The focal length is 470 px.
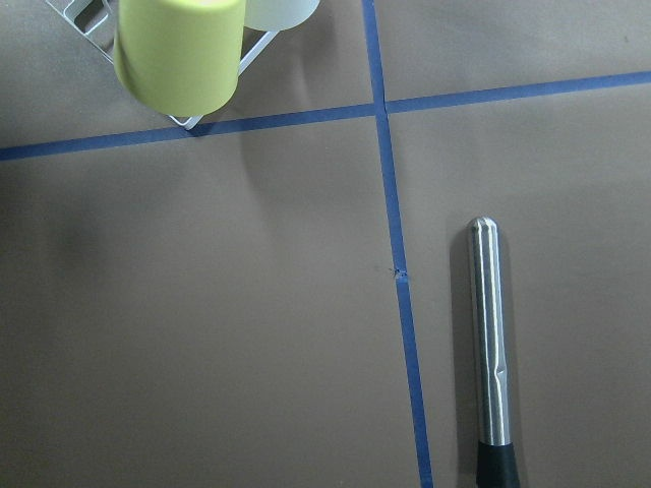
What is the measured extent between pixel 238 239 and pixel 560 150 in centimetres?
26.8

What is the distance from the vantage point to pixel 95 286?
0.375 metres

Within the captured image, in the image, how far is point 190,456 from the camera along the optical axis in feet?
1.230

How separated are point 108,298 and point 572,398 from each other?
37.8cm

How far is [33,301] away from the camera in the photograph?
375 mm

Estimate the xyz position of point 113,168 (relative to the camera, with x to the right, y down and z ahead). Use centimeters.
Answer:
(-16.9, -6.2, 37.6)

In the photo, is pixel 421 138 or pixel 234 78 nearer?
pixel 234 78

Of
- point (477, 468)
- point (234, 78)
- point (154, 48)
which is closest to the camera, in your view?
point (154, 48)

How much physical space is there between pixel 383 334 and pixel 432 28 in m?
0.249

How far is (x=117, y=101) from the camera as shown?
0.376 metres

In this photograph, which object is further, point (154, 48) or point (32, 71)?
point (32, 71)

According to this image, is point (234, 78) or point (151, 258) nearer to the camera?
point (234, 78)

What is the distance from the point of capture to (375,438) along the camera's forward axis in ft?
1.235

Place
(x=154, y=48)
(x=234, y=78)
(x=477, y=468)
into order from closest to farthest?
(x=154, y=48) < (x=234, y=78) < (x=477, y=468)

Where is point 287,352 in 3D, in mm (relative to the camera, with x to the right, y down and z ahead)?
(-31, 84, 376)

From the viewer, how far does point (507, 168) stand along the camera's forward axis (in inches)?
14.93

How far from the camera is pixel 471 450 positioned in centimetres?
37.7

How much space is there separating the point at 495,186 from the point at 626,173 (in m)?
0.106

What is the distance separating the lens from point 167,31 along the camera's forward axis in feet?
0.761

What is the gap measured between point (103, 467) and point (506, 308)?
0.344 metres

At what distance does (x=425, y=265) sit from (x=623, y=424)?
204 millimetres

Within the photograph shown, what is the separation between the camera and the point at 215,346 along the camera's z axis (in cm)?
37.6

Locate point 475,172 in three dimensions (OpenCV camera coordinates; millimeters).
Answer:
(120, -60, 379)
